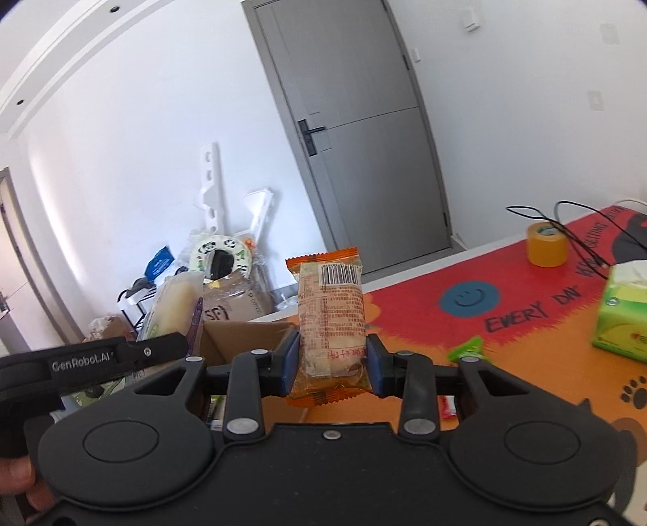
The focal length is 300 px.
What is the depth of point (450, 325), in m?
0.390
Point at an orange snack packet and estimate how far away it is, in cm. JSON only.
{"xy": [331, 373], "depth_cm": 12.6}
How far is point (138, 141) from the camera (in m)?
1.618
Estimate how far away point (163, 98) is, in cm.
152.5
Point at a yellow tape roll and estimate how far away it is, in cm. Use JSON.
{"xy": [546, 245], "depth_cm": 40.0}
